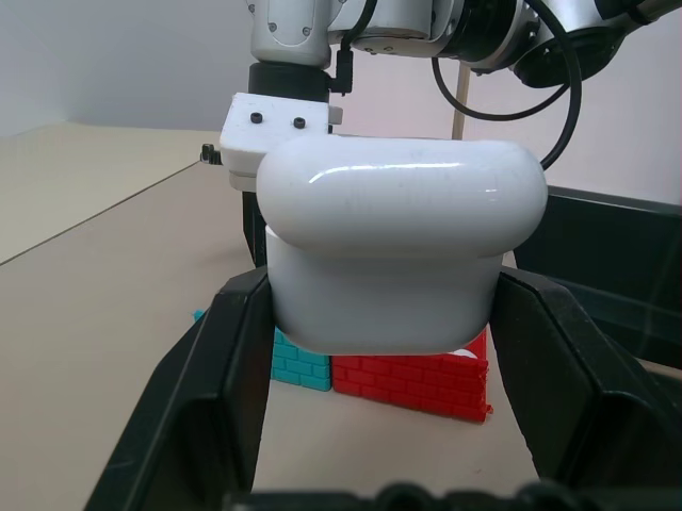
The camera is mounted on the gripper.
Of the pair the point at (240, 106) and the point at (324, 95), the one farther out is the point at (324, 95).
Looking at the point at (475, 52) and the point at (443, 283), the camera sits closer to the point at (443, 283).
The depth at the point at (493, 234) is 2.8 inches.
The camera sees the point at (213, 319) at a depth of 2.8 inches.
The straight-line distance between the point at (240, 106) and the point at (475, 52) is 6.7 inches.
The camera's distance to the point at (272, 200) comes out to 2.7 inches.
